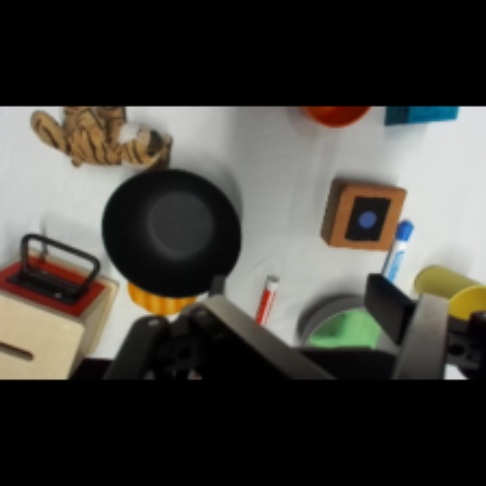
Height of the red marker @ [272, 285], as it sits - 0.7 inches
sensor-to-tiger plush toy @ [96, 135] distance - 11.4 inches
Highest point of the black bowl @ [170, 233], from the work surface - 2.2 inches
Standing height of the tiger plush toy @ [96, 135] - 2.8 inches
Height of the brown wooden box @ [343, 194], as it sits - 1.7 inches
